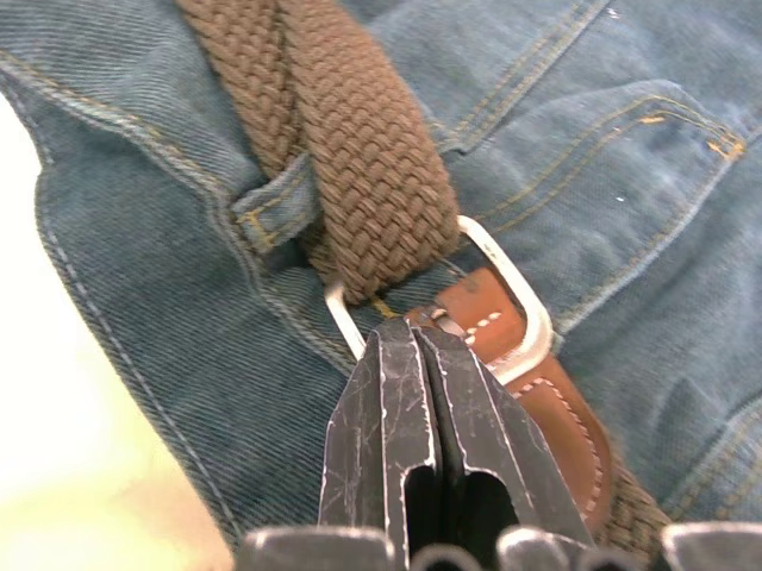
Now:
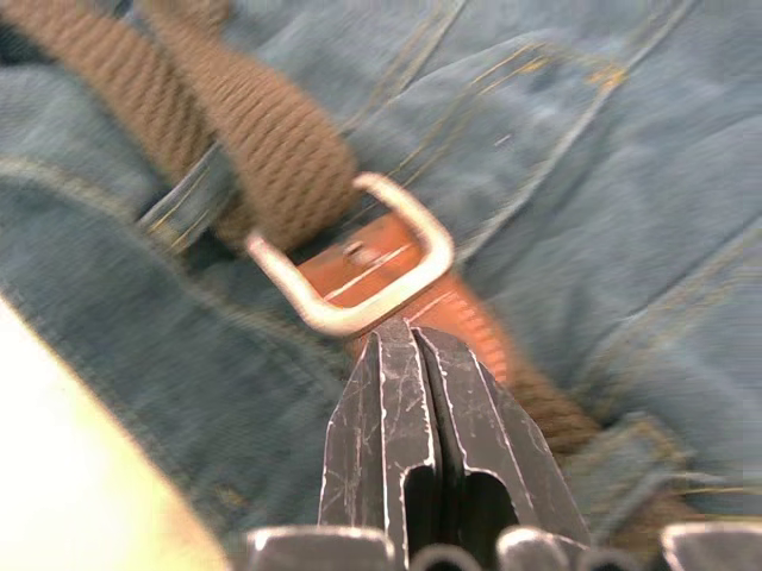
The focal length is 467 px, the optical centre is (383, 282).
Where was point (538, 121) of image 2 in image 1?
[658, 186]
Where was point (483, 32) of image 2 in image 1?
[604, 67]
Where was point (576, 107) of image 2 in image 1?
[696, 177]
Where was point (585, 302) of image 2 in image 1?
[685, 401]
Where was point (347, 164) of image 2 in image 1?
moved
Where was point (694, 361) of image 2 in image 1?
out of view
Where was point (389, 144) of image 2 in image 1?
[500, 174]
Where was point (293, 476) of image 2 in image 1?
hidden
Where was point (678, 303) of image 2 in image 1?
out of view
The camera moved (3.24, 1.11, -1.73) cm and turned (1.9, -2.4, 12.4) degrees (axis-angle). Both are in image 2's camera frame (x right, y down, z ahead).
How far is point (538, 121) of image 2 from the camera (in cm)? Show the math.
Match in image 1: (658, 186)
Lens distortion: small
With the camera's turn undone = (658, 186) rotated by (-1.9, 2.4, -12.4) degrees = (656, 140)
Parallax in x = 656 - 538 = 118 px
Pixels from centre = 656 - 383 = 273 px
Depth = (focal length · move right - pixels from centre · move ahead) / parallax = (467 · 3.24 - 273 · (-1.73)) / 118 = (1513.08 - (-472.29)) / 118 = 1985.37 / 118 = 16.8 cm
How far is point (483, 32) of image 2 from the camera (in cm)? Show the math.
Match in image 1: (604, 67)
Lens distortion: small
With the camera's turn undone = (604, 67) rotated by (-1.9, 2.4, -12.4) degrees = (574, 37)
Parallax in x = 574 - 483 = 91 px
Pixels from centre = 574 - 383 = 191 px
Depth = (focal length · move right - pixels from centre · move ahead) / parallax = (467 · 3.24 - 191 · (-1.73)) / 91 = (1513.08 - (-330.43)) / 91 = 1843.51 / 91 = 20.3 cm
